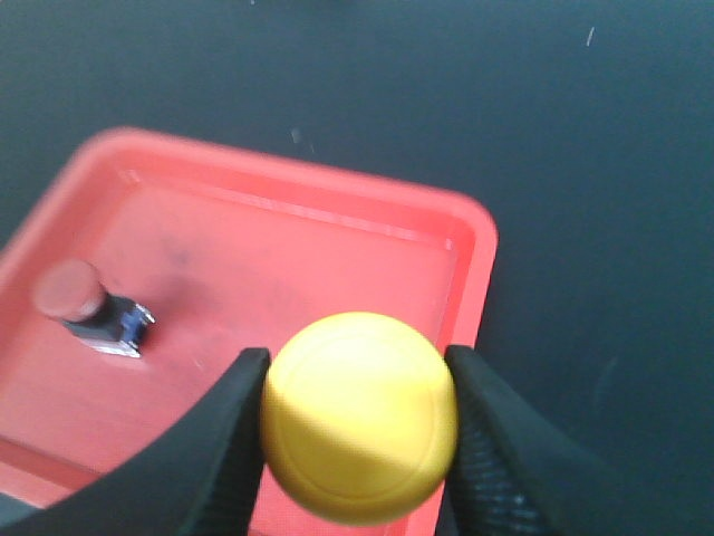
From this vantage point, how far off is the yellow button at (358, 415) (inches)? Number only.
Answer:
3.6
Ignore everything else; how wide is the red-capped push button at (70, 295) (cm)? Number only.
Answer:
4.1
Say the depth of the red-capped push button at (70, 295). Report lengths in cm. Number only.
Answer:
32.1
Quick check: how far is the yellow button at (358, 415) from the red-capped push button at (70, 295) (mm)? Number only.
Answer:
282
